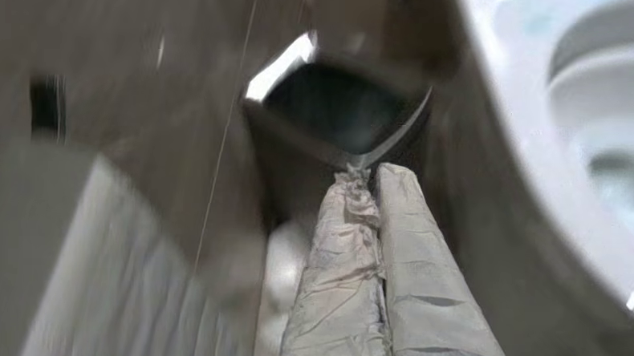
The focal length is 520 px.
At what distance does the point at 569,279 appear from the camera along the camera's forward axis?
40.0 cm

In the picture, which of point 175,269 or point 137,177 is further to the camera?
point 137,177

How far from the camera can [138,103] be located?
0.445 meters

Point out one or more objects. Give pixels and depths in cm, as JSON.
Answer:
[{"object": "toilet bowl", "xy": [529, 146], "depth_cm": 44.5}, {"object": "trash bin", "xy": [335, 109], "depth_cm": 77.9}]

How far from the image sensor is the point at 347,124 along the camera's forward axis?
0.784m

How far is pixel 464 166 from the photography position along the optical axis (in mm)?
837

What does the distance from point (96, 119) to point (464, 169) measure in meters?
0.605

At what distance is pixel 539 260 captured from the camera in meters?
0.441

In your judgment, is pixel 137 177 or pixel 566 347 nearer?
pixel 137 177

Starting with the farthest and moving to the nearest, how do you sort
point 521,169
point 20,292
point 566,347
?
point 566,347, point 521,169, point 20,292

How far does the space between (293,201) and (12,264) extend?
589 mm

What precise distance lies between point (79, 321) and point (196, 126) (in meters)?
0.405

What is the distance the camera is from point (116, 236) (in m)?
0.224

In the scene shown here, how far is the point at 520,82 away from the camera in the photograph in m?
0.491

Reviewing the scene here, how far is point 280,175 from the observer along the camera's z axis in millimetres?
725

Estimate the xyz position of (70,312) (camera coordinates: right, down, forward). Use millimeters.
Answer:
(-92, 50, 191)

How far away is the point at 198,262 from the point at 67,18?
0.990ft

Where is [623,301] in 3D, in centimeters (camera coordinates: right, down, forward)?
(21.1, 8.5, 35.1)
